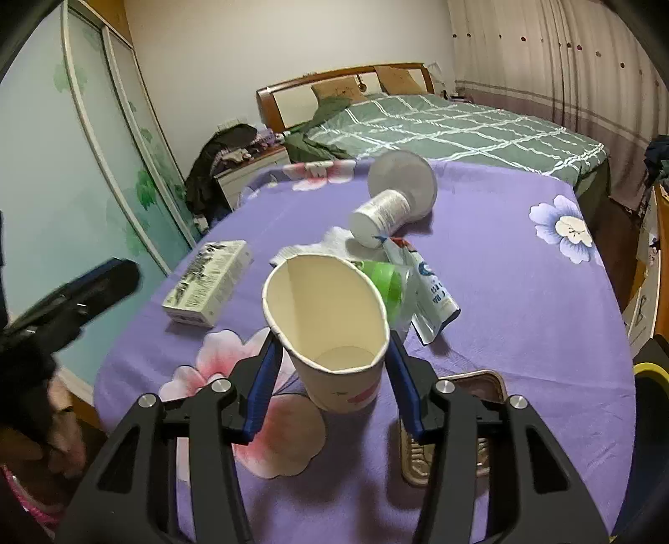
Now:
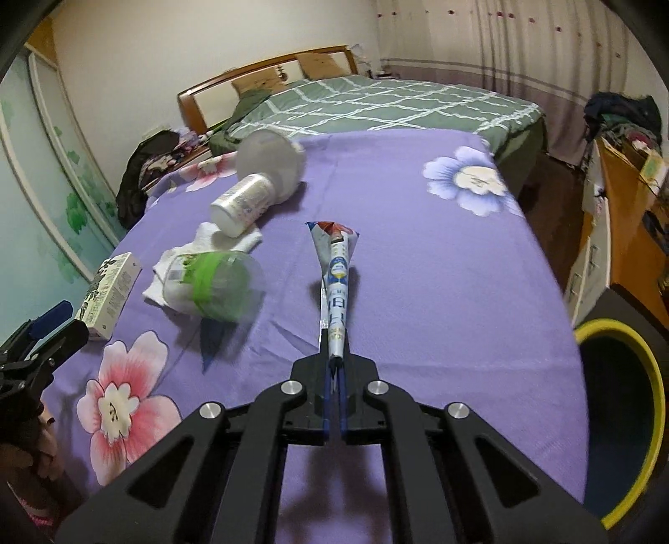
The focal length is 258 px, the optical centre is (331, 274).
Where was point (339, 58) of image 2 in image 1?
[416, 75]
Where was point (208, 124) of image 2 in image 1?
[286, 124]
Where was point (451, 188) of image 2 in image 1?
[554, 235]
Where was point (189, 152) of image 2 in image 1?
[265, 149]
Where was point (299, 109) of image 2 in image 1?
[379, 123]
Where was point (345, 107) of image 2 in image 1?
[426, 127]
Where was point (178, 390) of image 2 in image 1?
hidden
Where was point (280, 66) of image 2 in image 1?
[360, 76]
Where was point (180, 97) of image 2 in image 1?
[259, 94]
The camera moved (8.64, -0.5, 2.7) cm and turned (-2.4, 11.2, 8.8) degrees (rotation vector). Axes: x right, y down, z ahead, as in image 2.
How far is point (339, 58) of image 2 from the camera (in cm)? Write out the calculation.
Match in image 1: (416, 75)
Lens distortion: too large to triangulate
Estimated depth ≈ 208.9 cm
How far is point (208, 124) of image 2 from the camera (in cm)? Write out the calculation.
Match in image 1: (286, 124)
Lens distortion: too large to triangulate
Estimated depth ≈ 174.9 cm
